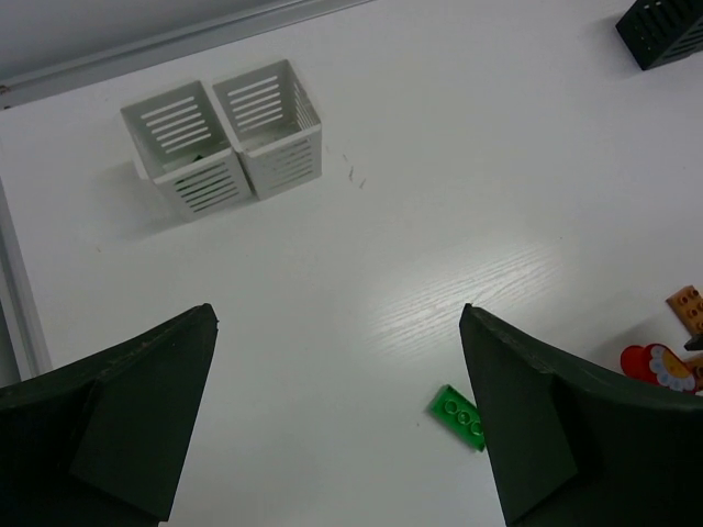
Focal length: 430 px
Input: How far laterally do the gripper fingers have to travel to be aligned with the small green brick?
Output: The arm's lateral step to align the jaws with the small green brick is 0.101 metres to the right.
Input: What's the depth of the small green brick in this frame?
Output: Relative to the camera, the small green brick sits at a depth of 0.424 metres.
